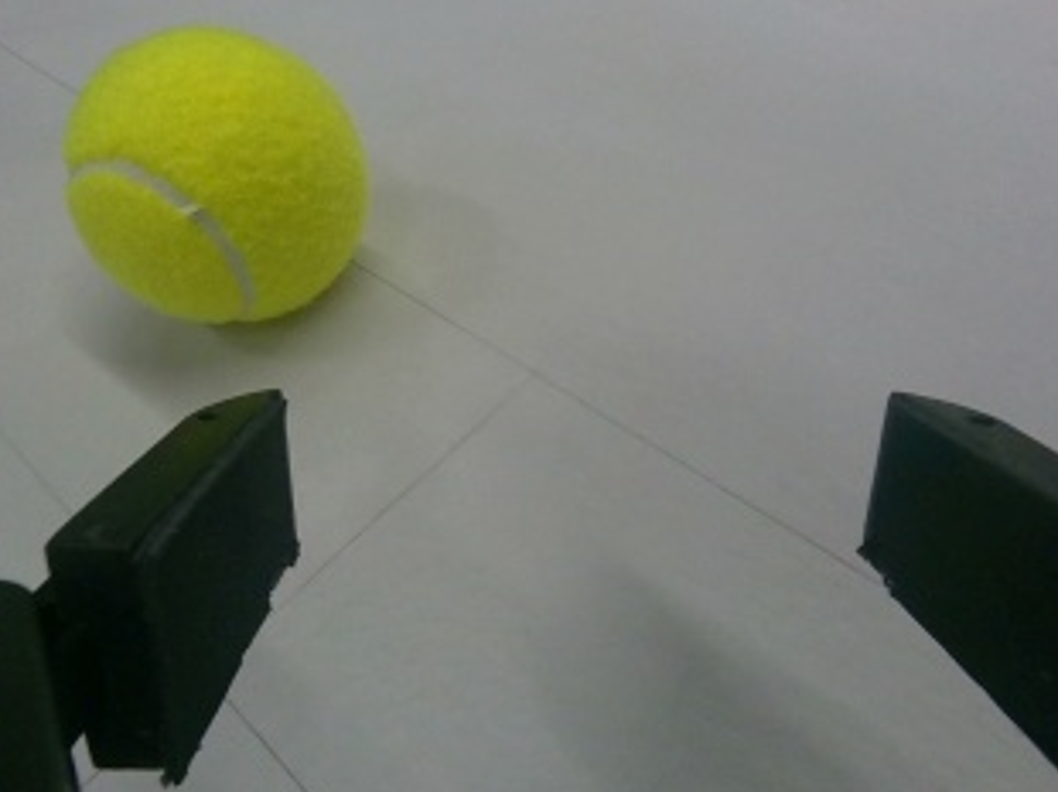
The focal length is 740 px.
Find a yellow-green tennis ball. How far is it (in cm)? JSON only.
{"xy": [213, 145], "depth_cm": 14.9}
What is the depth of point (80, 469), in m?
0.17
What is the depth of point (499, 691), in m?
0.13
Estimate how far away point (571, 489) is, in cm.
15.5
